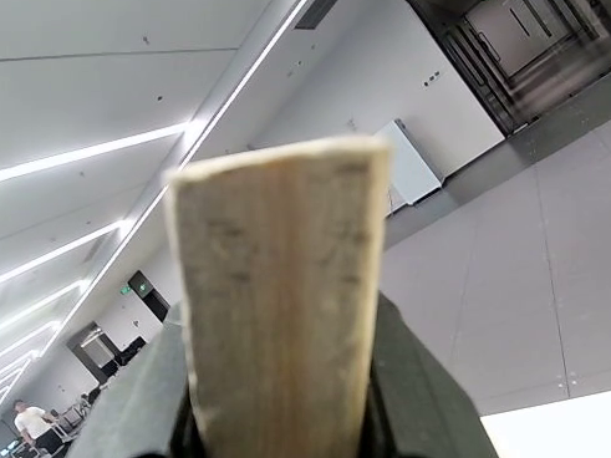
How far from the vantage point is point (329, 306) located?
0.055m

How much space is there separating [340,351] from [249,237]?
0.87 inches

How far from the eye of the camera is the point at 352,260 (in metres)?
0.054

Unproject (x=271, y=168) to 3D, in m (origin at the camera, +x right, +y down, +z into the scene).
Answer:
(-0.005, -0.008, 0.051)

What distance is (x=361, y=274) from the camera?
0.055 meters

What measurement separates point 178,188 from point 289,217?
15 millimetres

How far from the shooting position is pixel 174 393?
5.7 cm

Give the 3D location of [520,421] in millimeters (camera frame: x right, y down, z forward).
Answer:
(223, 199, 387)

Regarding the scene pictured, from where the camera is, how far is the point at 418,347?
0.067m

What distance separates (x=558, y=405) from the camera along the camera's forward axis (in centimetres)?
37.5

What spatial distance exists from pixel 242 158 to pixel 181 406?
0.127 ft

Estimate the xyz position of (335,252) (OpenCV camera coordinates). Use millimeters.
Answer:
(4, 3, 54)

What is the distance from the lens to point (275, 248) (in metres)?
0.053

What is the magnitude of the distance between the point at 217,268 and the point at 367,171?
0.082ft

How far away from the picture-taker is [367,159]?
0.169 feet

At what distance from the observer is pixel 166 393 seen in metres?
0.057
